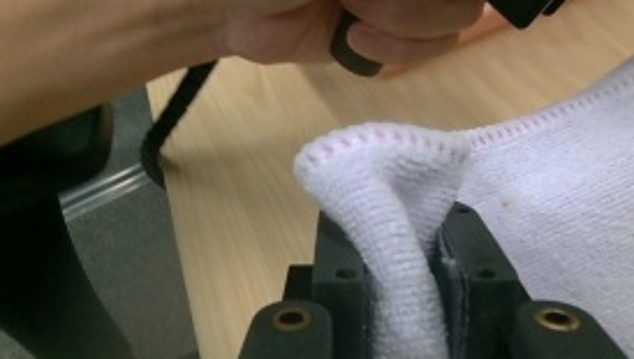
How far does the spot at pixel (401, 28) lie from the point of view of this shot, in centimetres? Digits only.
17.3

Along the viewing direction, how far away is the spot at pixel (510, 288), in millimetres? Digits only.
75

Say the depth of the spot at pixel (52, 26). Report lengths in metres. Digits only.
0.192

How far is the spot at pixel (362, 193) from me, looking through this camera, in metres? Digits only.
0.091

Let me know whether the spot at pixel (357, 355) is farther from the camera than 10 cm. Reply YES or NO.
NO

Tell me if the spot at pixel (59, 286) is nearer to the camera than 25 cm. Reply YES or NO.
NO

